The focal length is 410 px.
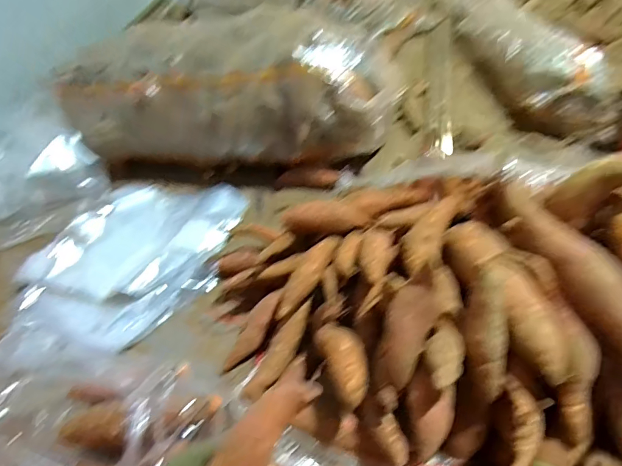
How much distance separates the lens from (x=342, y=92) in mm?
691

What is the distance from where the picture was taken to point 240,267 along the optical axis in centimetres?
66.3

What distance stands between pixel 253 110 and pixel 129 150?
0.913ft

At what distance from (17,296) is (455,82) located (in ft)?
3.360

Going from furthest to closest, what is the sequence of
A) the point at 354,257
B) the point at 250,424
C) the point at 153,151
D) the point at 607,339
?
the point at 153,151 > the point at 354,257 > the point at 607,339 > the point at 250,424

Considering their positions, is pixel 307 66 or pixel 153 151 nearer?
pixel 307 66

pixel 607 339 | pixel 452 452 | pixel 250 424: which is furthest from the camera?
pixel 452 452

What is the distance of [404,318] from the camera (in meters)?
0.430

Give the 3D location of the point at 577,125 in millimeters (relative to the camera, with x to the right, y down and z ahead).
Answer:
(516, -207, 811)

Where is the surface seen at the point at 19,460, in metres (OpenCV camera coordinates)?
(-0.321, 0.251, 0.440)

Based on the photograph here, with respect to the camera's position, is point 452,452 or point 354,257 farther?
point 354,257

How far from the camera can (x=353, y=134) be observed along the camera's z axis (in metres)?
0.728

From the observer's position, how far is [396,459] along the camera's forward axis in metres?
0.400

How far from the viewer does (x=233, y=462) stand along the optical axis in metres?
0.309

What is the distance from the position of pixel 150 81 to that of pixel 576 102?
79.9 centimetres

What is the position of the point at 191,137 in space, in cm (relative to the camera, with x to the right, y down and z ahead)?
(-22.5, -17.8, 77.2)

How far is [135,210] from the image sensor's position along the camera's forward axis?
0.773 meters

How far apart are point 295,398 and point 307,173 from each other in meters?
0.526

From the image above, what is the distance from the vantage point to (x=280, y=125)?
74.5 cm

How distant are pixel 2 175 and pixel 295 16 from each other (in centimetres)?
62.1

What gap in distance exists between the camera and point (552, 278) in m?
0.425

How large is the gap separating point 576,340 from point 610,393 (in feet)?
0.260

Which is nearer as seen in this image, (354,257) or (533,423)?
(533,423)
